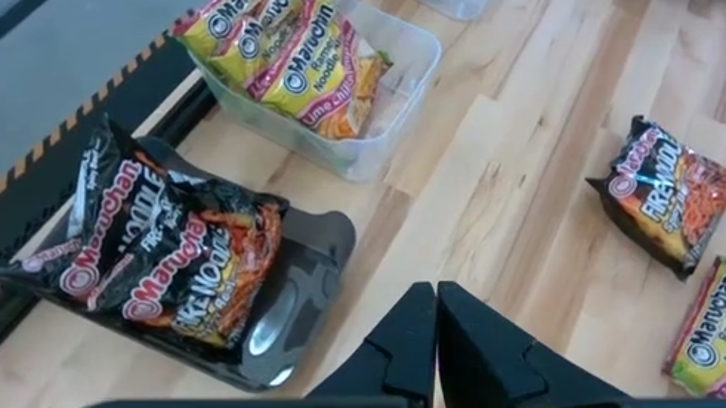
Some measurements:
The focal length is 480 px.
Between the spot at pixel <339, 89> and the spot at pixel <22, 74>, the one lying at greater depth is the spot at pixel <22, 74>.
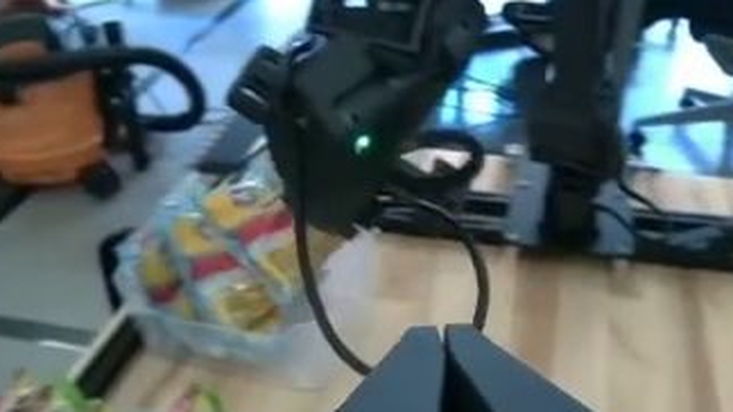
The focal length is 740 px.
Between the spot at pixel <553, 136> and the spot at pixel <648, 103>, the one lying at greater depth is the spot at pixel <648, 103>.
